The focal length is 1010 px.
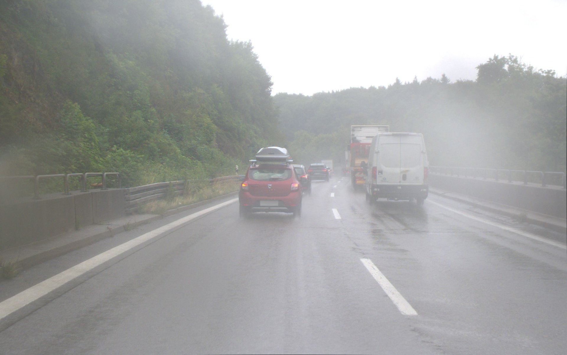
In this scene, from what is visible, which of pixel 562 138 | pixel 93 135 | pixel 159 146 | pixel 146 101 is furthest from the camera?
pixel 562 138

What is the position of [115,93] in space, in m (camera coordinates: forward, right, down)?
(46.40, -7.61, -3.65)

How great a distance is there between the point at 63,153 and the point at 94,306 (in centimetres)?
2424

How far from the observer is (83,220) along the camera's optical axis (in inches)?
796

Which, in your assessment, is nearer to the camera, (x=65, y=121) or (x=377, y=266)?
(x=377, y=266)

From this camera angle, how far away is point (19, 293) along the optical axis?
11.6 m

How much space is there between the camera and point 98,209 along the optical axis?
71.3 ft

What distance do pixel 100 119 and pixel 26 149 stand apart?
1018 centimetres

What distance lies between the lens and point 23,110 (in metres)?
34.4

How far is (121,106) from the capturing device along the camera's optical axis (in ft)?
145

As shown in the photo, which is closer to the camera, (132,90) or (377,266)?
(377,266)

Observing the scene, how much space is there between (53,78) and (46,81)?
30cm

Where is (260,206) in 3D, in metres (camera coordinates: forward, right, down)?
(26.66, -0.57, 0.84)

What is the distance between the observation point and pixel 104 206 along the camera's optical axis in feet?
73.9

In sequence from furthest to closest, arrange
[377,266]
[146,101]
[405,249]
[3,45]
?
[146,101], [3,45], [405,249], [377,266]

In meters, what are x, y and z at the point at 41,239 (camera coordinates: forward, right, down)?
(16.95, -4.02, 1.09)

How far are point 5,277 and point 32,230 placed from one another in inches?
152

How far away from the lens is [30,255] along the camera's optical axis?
1411cm

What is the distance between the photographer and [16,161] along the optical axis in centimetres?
3224

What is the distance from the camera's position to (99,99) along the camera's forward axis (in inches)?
1696

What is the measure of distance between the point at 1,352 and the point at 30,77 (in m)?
32.0

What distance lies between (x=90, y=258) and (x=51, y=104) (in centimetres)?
2421
